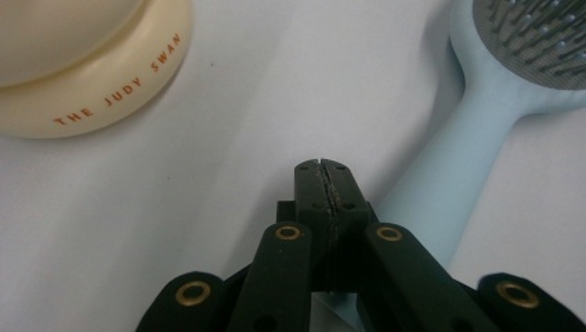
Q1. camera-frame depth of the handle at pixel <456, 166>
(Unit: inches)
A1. 4.4in

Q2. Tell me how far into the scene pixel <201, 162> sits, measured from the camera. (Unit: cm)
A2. 12.2cm

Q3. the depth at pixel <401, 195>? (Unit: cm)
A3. 9.3cm

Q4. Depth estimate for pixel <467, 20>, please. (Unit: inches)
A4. 4.9in

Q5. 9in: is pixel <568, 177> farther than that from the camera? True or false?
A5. False

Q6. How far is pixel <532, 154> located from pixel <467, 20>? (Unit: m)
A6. 0.062m

